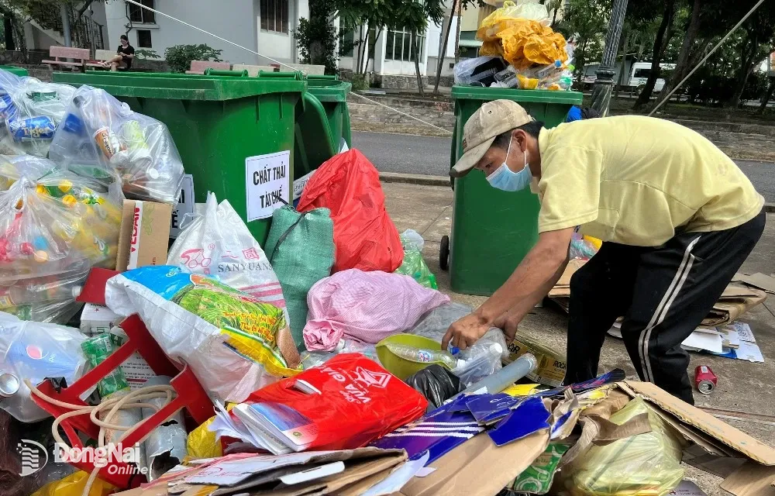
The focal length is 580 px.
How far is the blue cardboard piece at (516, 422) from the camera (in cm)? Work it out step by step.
Edges: (487, 434), (548, 410)
Actual size ≈ 16.1 cm
Apparent size = √((548 − 487)² + (434 − 410)²) = 66 px
Depth = focal length × actual size ÷ apparent size = 580 × 16.1 ÷ 66 = 141.5 cm
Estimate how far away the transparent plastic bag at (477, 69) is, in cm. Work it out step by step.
Edges: (454, 66), (507, 66)
Actual size ≈ 33.1 cm
Apparent size = 507 − 454 = 53 px
Depth = focal length × actual size ÷ apparent size = 580 × 33.1 ÷ 53 = 362.2 cm
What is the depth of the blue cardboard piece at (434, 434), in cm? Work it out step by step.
Edges: (370, 445), (463, 397)
Actual size ≈ 27.4 cm
Apparent size = √((463 − 370)² + (445 − 397)²) = 105 px
Depth = focal length × actual size ÷ apparent size = 580 × 27.4 ÷ 105 = 151.4 cm
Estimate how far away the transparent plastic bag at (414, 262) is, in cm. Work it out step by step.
Edges: (407, 229), (426, 287)
Actual size ≈ 35.9 cm
Apparent size = √((426 − 407)² + (287 − 229)²) = 61 px
Depth = focal length × actual size ÷ apparent size = 580 × 35.9 ÷ 61 = 341.3 cm
